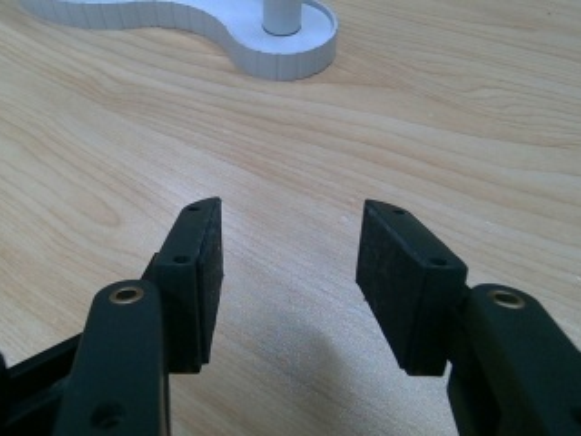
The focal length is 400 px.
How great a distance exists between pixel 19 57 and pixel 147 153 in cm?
11.1

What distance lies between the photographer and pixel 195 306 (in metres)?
0.07

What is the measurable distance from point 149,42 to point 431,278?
20.8 cm

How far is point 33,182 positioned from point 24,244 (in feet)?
0.10

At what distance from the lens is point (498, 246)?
0.497ft

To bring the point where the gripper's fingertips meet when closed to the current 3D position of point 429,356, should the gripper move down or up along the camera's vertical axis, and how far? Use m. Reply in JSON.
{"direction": "down", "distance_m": 0.021}

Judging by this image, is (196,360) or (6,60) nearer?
(196,360)

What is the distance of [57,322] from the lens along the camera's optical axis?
0.12 m

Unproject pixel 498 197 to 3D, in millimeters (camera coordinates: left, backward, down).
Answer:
(-83, -165, -8)

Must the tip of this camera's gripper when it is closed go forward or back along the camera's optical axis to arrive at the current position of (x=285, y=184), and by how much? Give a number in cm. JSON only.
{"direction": "forward", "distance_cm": 5.0}

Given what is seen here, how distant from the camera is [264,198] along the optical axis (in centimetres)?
15.7

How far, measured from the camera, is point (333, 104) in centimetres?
19.3

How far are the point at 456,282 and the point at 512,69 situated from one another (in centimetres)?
18.9

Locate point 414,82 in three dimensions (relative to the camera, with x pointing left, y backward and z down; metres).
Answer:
(-0.063, -0.206, -0.069)

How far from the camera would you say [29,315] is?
0.404 feet

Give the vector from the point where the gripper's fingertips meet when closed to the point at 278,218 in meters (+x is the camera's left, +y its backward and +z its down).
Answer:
(0.004, -0.040, -0.006)

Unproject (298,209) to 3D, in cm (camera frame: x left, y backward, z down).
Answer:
(-0.3, -15.5, -0.3)

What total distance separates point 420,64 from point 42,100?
19.5 centimetres

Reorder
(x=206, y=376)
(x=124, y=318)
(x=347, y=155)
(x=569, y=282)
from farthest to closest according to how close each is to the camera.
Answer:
(x=347, y=155)
(x=569, y=282)
(x=206, y=376)
(x=124, y=318)

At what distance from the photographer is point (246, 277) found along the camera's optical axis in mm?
137

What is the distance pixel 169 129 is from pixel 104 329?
13.4cm

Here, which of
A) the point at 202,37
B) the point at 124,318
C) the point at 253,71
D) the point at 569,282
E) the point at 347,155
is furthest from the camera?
the point at 202,37

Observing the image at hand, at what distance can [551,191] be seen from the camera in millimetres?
169

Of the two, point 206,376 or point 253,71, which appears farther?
point 253,71

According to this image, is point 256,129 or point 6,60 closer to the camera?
point 256,129

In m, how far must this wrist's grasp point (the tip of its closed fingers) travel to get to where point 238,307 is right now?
0.03

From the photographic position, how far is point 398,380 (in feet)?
0.40
